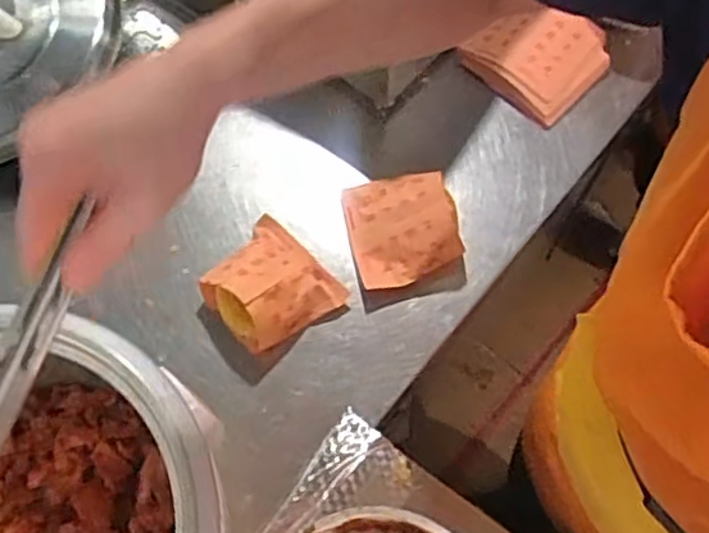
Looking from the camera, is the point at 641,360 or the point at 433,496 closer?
the point at 641,360

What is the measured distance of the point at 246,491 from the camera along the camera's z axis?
2.322 feet

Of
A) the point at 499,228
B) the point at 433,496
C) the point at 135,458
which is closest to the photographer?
the point at 135,458

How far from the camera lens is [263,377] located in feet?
2.490

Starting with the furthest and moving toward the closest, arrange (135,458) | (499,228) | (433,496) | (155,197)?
(499,228), (433,496), (135,458), (155,197)

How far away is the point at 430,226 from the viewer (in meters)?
0.771

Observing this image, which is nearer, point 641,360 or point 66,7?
point 641,360

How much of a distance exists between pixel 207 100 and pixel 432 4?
169 millimetres

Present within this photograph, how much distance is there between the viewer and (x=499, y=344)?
5.013 ft

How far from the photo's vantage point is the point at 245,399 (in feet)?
2.444

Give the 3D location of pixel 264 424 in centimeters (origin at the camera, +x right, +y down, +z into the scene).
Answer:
(-8.9, 15.7, 73.2)

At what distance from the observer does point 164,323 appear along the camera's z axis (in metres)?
0.784

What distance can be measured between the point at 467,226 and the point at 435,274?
0.074 metres

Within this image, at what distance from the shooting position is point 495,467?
1.449 m

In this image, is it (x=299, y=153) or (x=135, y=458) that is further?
(x=299, y=153)

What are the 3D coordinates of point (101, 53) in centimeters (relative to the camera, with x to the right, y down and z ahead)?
(-29.0, -24.5, 84.5)

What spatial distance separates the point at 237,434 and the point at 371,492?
0.463 ft

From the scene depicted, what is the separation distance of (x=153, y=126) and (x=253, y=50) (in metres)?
0.068

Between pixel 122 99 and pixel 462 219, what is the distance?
514 millimetres

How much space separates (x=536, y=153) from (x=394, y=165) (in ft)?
0.638

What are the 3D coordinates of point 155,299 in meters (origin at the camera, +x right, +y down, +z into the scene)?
(-0.213, 0.035, 0.792)

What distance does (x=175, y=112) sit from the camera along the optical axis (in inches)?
14.76

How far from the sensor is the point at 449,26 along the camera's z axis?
484mm
